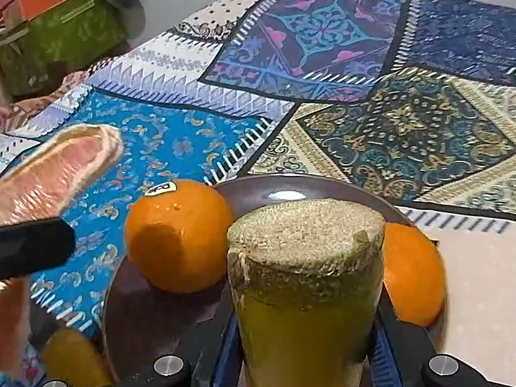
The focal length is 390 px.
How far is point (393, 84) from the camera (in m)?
0.362
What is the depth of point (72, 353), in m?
0.175
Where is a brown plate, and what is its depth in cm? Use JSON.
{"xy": [146, 320], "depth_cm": 20.6}
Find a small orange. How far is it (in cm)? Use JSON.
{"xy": [174, 228], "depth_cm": 19.6}
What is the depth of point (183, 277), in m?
0.202
